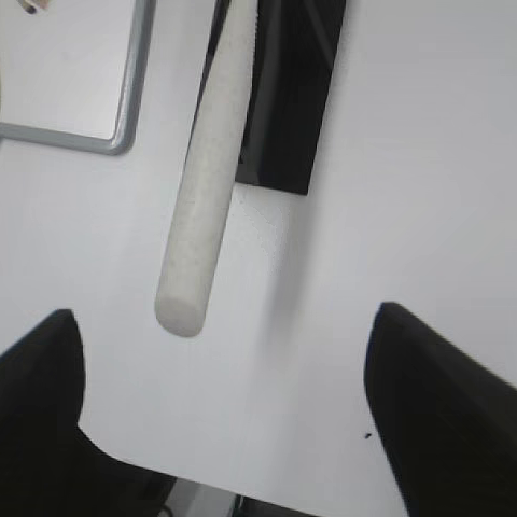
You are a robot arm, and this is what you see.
distance, fingertips to the cutting board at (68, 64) ... 269 mm
